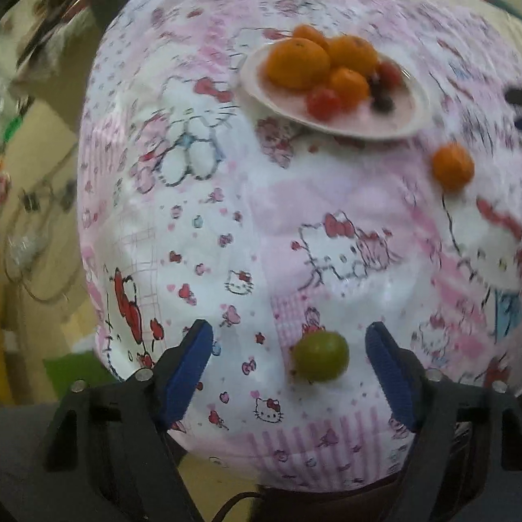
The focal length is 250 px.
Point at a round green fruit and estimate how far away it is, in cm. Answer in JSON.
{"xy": [320, 356], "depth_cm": 12.5}
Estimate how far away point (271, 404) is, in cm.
13.2
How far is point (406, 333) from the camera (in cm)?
14.4
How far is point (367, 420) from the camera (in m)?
0.127
